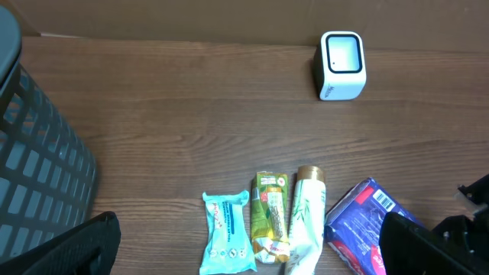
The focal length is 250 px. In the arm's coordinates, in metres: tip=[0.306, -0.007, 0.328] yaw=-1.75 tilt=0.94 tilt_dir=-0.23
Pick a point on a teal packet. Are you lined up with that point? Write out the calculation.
Teal packet: pixel (228, 259)
Spot straight below the gripper: (228, 256)
Error right in the image ≈ 0.000 m
Error up in the image ≈ -0.004 m
Image right, in the arm's axes = (cos(yaw), sin(yaw)) = (cos(-1.75), sin(-1.75)) = (-0.178, -0.984)
Image up, in the arm's axes = (-sin(yaw), cos(yaw)) = (0.984, -0.178)
Move = error right * image right + error up * image up = 0.000 * (-0.178, -0.984) + (-0.004) * (0.984, -0.178) = (-0.004, 0.001) m
New position = tip + move = (0.306, -0.007) + (-0.004, 0.001) = (0.302, -0.006) m
Distance to move = sqrt((-0.004)^2 + 0.001^2) = 0.004 m
Lined up (within 0.02 m)? 0.004 < 0.02, so yes
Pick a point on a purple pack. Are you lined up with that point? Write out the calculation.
Purple pack: pixel (355, 216)
Spot straight below the gripper: (228, 256)
Error right in the image ≈ 0.192 m
Error up in the image ≈ 0.056 m
Image right, in the arm's axes = (cos(yaw), sin(yaw)) = (cos(-1.75), sin(-1.75)) = (-0.178, -0.984)
Image up, in the arm's axes = (-sin(yaw), cos(yaw)) = (0.984, -0.178)
Move = error right * image right + error up * image up = 0.192 * (-0.178, -0.984) + 0.056 * (0.984, -0.178) = (0.021, -0.199) m
New position = tip + move = (0.306, -0.007) + (0.021, -0.199) = (0.327, -0.206) m
Distance to move = sqrt(0.021^2 + (-0.199)^2) = 0.200 m
Lined up (within 0.02 m)? 0.200 >= 0.02, so no
